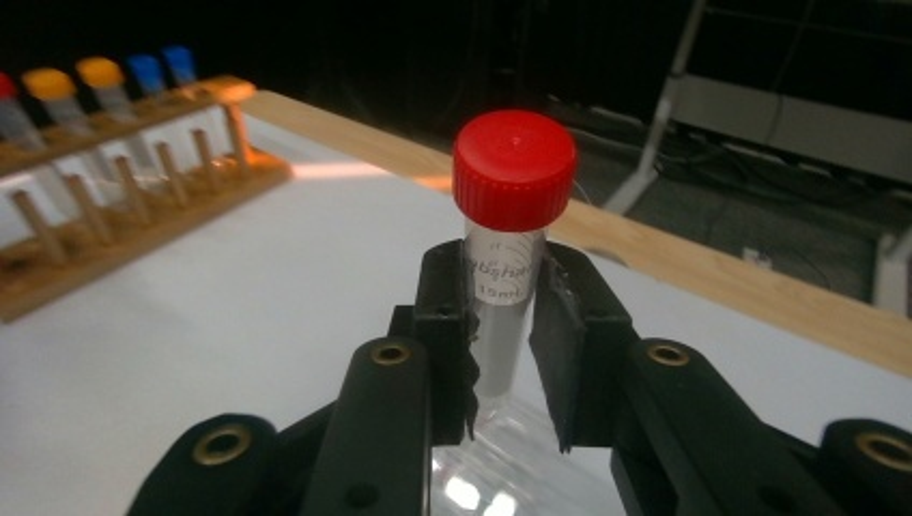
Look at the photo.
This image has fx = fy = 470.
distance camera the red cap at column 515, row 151 6.3 centimetres from the camera.
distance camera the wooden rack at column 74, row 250 33.6 centimetres from the camera.
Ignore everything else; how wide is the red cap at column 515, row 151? Something like 1.6 centimetres.
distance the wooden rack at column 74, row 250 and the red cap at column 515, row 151 approx 39.4 centimetres
